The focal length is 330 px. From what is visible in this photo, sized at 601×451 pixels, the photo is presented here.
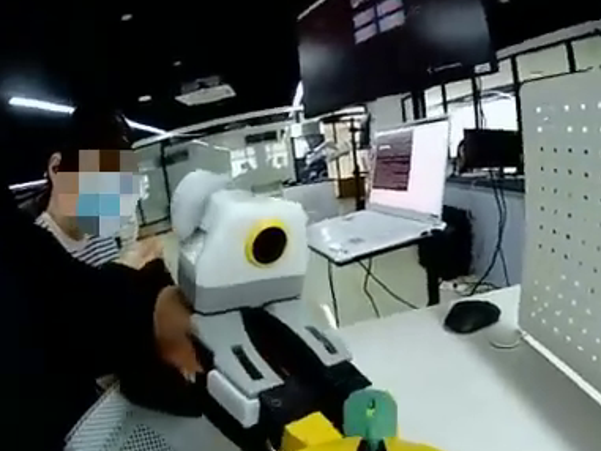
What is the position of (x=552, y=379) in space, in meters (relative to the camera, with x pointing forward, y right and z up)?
(0.295, 0.310, -0.184)

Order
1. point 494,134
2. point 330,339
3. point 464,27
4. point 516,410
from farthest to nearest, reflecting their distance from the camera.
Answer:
point 494,134, point 464,27, point 516,410, point 330,339

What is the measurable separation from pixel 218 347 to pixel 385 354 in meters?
0.355

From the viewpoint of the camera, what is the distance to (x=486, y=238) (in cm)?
220.7

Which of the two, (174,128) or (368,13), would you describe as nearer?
(368,13)

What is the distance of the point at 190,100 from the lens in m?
4.948

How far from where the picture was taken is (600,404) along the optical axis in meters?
0.222

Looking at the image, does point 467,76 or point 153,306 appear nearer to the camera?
point 153,306

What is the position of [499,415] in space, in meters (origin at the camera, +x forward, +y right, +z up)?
(0.274, 0.213, -0.205)

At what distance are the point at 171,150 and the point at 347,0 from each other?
5.152 m

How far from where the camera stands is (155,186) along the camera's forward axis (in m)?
5.224

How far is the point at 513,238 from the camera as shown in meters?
1.918

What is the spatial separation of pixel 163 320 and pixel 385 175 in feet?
2.520

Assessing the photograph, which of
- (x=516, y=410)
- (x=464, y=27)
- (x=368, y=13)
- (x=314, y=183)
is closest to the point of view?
(x=516, y=410)

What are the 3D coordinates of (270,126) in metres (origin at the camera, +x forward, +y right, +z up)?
(5.346, -0.531, 1.625)

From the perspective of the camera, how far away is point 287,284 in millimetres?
203

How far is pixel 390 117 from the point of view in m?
4.434

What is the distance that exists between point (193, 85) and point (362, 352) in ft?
16.308

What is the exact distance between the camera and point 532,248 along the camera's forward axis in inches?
14.63

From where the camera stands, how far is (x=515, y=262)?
6.307 ft

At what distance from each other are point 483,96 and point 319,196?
3102 mm

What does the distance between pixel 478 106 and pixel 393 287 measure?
12.368 ft

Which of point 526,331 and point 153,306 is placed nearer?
point 153,306
